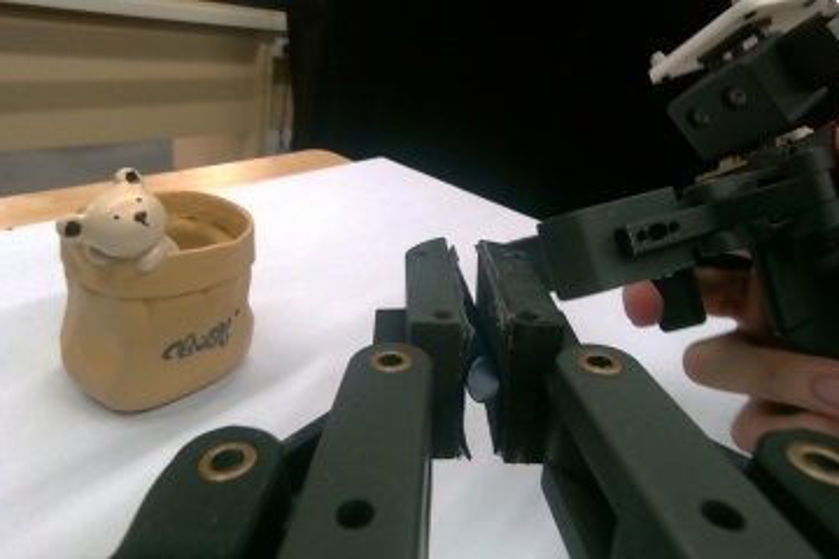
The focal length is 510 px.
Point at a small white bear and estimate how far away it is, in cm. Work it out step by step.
Pixel: (120, 227)
Edge pixels: (95, 199), (153, 268)
Span in the image = √((153 - 95)² + (268 - 199)²) = 90 px
True span ≈ 3.1 cm
Distance from the camera = focal length × true span / span in the image = 510 × 3.1 / 90 = 17.6 cm
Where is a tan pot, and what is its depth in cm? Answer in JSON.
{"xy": [159, 322], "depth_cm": 20.6}
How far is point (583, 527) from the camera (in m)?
0.07
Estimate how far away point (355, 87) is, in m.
1.37
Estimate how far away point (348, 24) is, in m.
1.32
